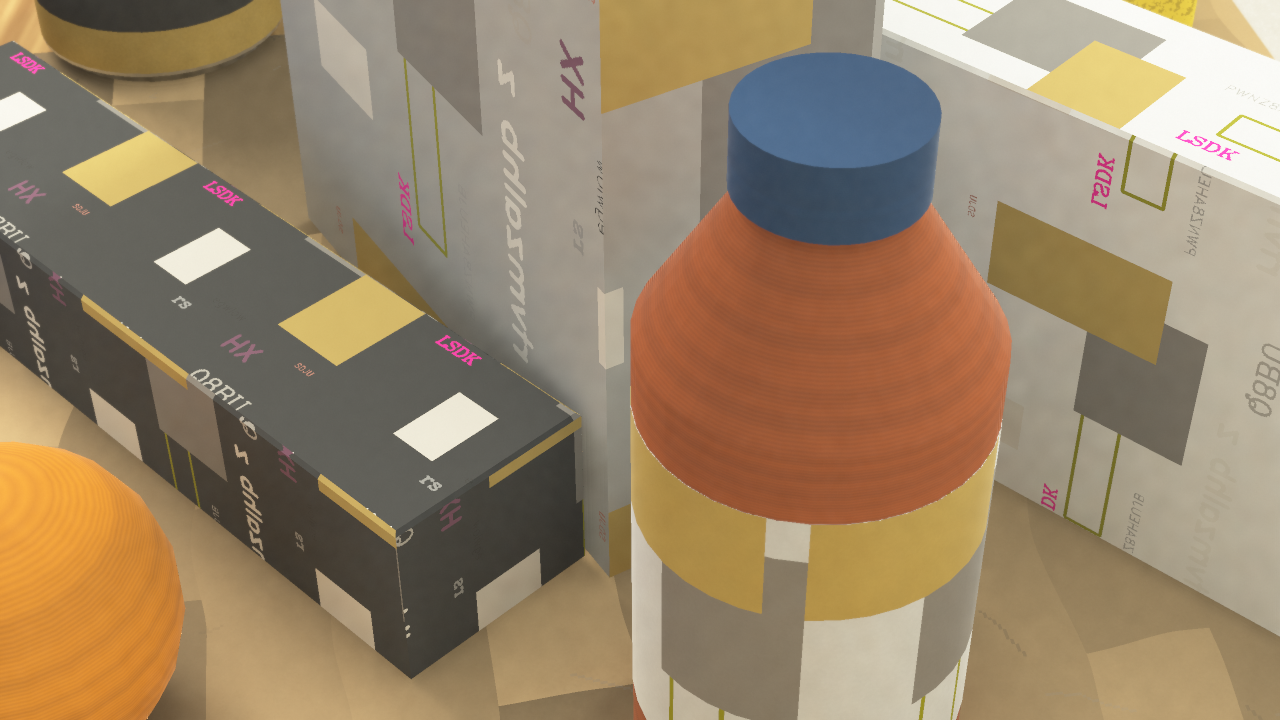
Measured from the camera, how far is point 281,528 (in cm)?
39.5

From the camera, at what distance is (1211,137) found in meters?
0.358

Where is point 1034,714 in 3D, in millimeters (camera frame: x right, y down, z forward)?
(72, 65, 379)

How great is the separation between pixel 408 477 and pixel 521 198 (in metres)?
0.055

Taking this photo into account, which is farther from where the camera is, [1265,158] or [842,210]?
[1265,158]

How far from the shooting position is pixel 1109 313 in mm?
382

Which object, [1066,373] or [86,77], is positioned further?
[86,77]

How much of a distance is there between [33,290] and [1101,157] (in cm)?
21.8

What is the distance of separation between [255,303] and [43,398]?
67mm

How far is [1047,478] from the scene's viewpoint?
0.414 meters

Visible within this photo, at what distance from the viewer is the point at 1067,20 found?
0.389m

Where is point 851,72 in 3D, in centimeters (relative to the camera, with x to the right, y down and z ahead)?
(3.1, -4.2, 30.0)

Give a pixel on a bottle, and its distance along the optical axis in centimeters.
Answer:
(814, 418), 29.5 centimeters

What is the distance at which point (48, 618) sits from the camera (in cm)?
33.4

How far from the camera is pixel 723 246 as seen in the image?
11.84 inches

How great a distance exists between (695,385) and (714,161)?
0.217ft

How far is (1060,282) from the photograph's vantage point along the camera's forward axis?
0.386 meters

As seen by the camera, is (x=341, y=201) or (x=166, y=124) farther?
(x=166, y=124)
